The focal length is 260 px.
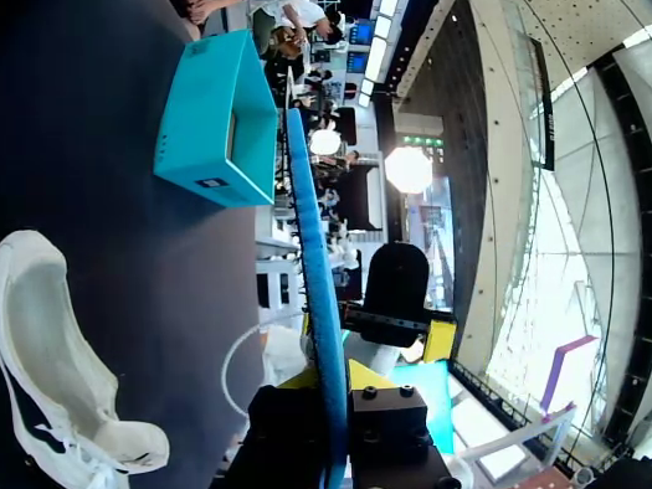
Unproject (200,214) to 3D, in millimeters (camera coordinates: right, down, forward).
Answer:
(-285, -72, 547)

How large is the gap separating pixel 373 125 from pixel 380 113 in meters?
0.458

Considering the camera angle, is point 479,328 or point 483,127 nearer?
point 483,127

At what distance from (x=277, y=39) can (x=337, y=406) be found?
294.7 centimetres

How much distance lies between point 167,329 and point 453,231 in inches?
269.66

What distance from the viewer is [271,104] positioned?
67.5 cm

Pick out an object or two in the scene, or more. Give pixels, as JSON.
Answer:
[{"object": "insole", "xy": [318, 318]}, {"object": "shoe", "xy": [51, 372]}]

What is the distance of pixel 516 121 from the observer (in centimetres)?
410.9

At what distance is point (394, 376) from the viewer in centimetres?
151.7

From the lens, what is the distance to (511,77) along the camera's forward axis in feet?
12.956

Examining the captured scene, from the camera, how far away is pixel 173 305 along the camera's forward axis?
0.418 metres

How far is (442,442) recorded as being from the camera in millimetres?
1214

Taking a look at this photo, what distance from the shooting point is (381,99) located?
684.3 centimetres

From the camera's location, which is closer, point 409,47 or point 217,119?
point 217,119

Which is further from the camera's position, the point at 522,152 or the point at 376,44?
the point at 376,44

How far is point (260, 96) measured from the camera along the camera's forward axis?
0.621 m

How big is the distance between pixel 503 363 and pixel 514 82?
20.727ft

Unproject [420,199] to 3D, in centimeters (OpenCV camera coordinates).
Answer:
(237.6, -117.4, 630.9)
